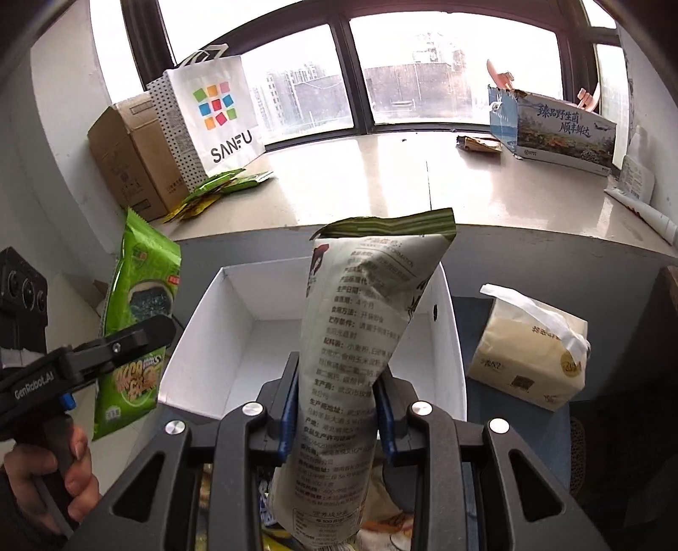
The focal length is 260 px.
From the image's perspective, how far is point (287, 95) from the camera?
2.229 feet

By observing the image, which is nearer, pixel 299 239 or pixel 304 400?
pixel 304 400

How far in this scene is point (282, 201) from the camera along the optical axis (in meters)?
0.44

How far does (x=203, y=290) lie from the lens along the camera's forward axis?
558 mm

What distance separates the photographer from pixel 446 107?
58.8 cm

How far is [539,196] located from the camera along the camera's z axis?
29.8cm

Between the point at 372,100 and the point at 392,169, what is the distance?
0.41m

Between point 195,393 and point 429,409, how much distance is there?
0.949ft

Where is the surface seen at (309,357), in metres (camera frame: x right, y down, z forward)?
(-0.008, 0.023, 0.089)

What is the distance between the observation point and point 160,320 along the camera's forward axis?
0.13 meters

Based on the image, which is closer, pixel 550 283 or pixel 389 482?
pixel 389 482

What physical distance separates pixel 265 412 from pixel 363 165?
512 millimetres

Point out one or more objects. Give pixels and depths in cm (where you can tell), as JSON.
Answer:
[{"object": "SANFU paper bag", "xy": [216, 119], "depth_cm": 58.7}, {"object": "windowsill", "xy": [382, 178], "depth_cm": 41.6}, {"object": "tissue pack", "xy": [530, 352], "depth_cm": 20.1}, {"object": "cardboard box", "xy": [123, 157]}, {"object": "open white box", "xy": [445, 339]}, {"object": "printed carton", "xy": [559, 132]}]

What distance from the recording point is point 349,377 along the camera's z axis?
0.272 feet

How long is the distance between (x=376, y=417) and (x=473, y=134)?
783 mm

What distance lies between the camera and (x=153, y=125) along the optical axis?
0.47 m

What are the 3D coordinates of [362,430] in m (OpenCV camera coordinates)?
(0.010, 0.050, 0.084)

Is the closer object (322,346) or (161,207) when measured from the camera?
(322,346)
